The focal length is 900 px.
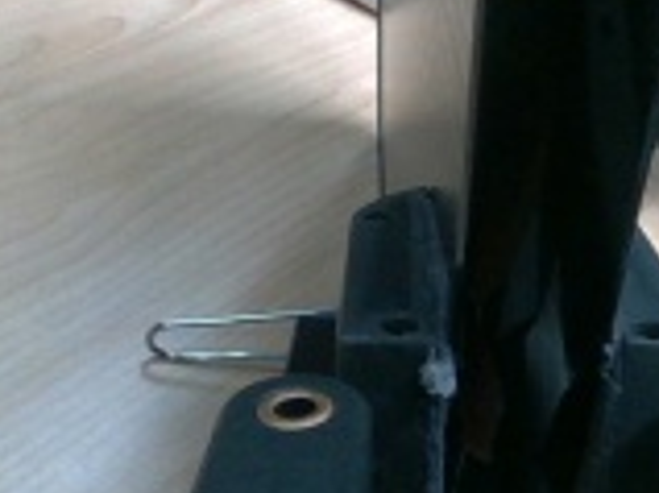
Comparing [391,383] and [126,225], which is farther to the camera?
[126,225]

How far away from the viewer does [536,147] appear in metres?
0.071

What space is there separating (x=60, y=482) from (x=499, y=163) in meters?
0.194

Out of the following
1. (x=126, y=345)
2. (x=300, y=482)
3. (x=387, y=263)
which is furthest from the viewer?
(x=126, y=345)

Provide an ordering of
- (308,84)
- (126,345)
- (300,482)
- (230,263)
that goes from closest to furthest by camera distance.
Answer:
(300,482)
(126,345)
(230,263)
(308,84)

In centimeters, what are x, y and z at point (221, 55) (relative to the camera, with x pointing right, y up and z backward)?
(-4.8, 8.7, -41.5)

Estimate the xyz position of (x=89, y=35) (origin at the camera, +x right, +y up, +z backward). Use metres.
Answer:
(-0.104, 0.092, -0.400)

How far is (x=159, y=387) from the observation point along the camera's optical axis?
26.6 cm

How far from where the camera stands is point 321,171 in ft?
1.203

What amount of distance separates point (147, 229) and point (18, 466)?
0.334 feet

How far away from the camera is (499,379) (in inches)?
3.18

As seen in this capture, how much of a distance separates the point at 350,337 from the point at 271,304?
223 mm

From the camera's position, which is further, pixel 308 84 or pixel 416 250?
pixel 308 84

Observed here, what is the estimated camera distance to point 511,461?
0.083 m

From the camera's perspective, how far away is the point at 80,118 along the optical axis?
13.94 inches

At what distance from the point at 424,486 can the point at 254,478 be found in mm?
22

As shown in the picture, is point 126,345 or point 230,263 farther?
point 230,263

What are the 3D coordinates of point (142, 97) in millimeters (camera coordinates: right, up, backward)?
(-75, 61, -374)

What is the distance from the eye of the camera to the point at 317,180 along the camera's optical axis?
361mm

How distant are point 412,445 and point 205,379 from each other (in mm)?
197

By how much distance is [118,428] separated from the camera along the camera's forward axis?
253 millimetres

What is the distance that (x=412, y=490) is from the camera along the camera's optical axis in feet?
0.268
